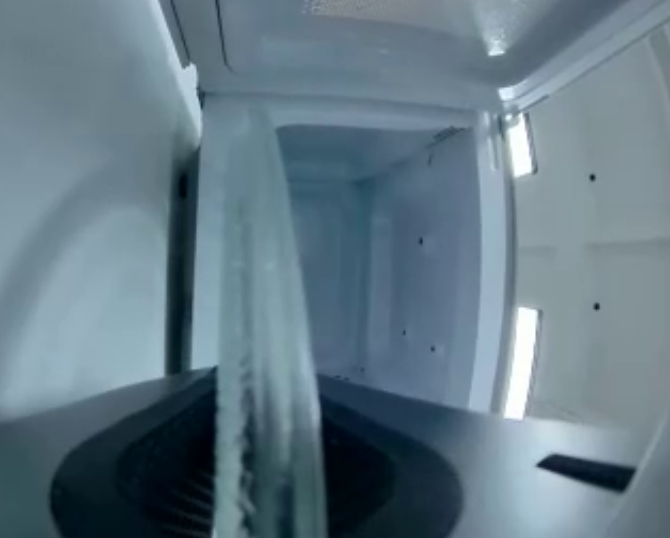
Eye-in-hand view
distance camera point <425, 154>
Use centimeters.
31.1 centimeters
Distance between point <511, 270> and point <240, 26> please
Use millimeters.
248 millimeters
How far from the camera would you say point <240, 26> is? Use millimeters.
119 millimeters
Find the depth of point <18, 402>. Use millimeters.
71 millimeters
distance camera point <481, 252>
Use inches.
9.6 inches
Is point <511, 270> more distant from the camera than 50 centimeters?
nope
